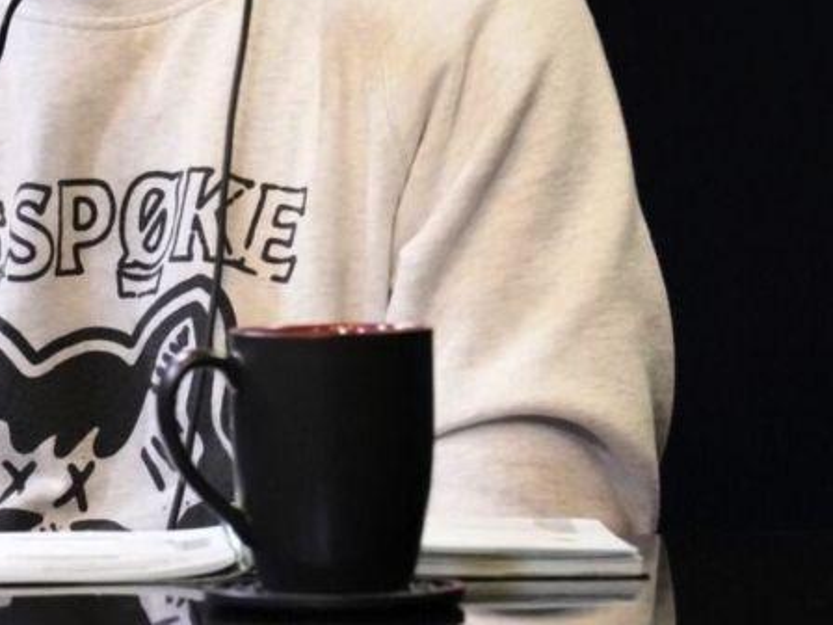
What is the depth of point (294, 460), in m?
3.26
